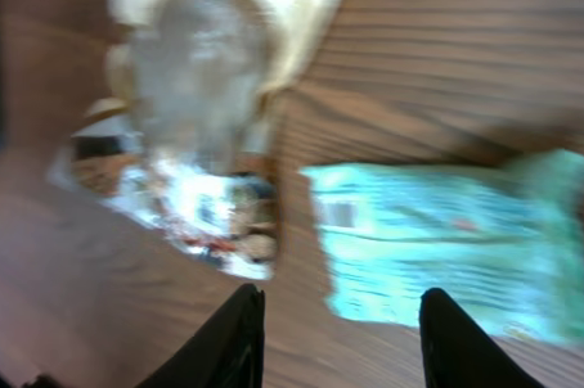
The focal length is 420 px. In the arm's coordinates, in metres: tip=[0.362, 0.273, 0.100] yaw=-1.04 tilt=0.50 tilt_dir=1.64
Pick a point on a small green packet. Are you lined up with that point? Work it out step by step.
Small green packet: at (466, 229)
Where the gripper would land: (447, 203)
Error right in the image ≈ 0.008 m
Error up in the image ≈ -0.010 m
Image right, in the arm's axes = (cos(yaw), sin(yaw)) = (cos(-1.04), sin(-1.04)) = (0.506, -0.862)
Image up, in the arm's axes = (-sin(yaw), cos(yaw)) = (0.862, 0.506)
Move = error right · image right + error up · image up = 0.008 · (0.506, -0.862) + (-0.010) · (0.862, 0.506) = (-0.005, -0.012) m
Target = tip + move = (0.362, 0.273) + (-0.005, -0.012) = (0.357, 0.261) m
Distance to move = √((-0.005)² + (-0.012)²) = 0.013 m
Lined up (within 0.02 m)? 0.013 < 0.02, so yes
